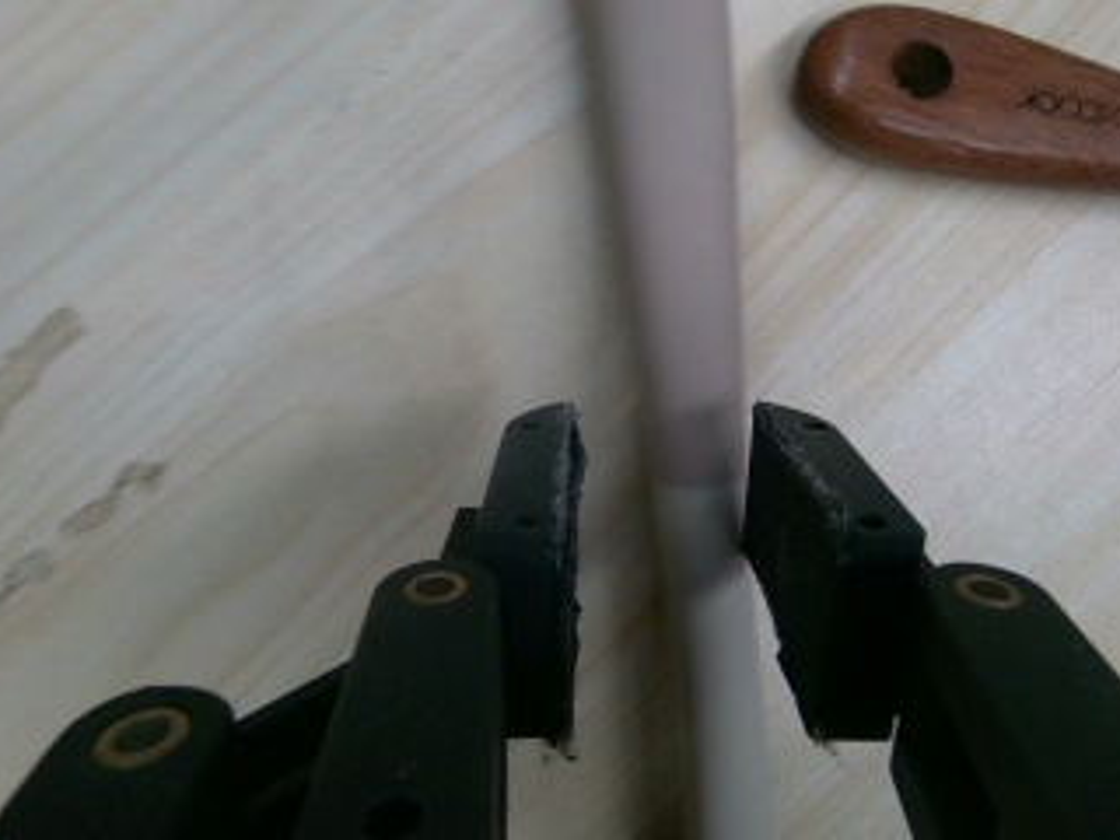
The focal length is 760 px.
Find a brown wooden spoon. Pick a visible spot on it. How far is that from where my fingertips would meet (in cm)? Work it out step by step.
Where the fingertips would meet: at (663, 470), depth ≈ 11.4 cm
Brown wooden spoon: at (929, 92), depth ≈ 11.8 cm
Ahead = object depth − fingertip depth = 11.8 − 11.4 = 0.4 cm
Right of the fingertips ≈ 4.2 cm
Down from the fingertips ≈ -5.9 cm
Distance = √(ahead² + right² + down²) = √(0.4² + 4.2² + (-5.9)²) = 7.3 cm
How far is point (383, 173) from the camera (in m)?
0.124
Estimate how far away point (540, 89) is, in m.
0.126
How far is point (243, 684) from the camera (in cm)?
12.4
